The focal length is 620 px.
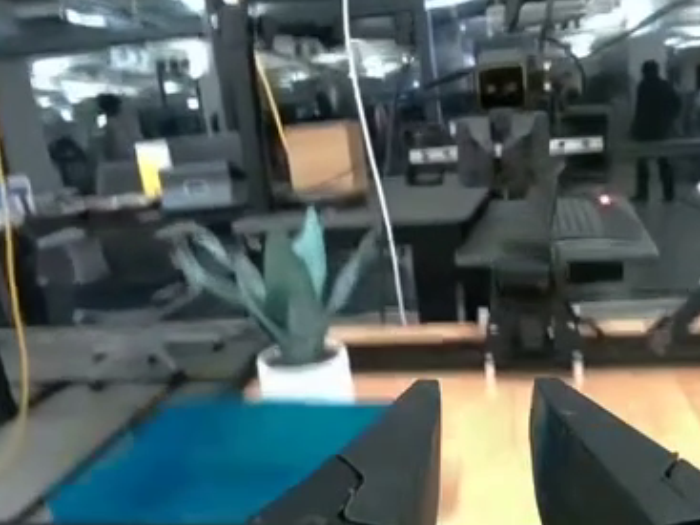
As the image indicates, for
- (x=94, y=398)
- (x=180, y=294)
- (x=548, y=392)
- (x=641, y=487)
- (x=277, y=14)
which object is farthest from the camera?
(x=180, y=294)

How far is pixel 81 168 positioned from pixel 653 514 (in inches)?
149.37

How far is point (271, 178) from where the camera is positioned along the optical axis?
1.28 m

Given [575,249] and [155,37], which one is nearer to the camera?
[575,249]

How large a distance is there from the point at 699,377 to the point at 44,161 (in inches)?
141.75

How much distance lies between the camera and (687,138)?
10.147ft

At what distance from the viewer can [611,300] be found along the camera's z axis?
100.9 cm

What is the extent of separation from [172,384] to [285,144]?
1.95 m

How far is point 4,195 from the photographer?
7.193 ft

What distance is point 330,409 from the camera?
1.927 ft

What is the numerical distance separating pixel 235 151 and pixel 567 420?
2.08 meters

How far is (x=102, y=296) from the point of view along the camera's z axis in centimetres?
338.7

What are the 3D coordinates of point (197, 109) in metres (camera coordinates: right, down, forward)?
(-0.770, -0.782, 3.370)

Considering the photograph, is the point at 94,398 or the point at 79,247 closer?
the point at 94,398

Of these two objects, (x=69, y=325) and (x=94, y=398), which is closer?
(x=94, y=398)

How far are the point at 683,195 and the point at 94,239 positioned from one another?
3116mm

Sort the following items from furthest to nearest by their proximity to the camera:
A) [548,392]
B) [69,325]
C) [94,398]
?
[69,325] → [94,398] → [548,392]

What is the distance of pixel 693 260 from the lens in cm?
317.1

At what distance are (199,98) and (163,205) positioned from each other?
1.45 metres

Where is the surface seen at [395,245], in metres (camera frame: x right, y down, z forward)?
(0.087, -0.030, 1.132)

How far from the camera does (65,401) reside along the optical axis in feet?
9.76

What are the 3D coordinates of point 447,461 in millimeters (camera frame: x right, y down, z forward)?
(93, 190, 573)

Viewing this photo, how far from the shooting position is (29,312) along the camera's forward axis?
362.3 cm
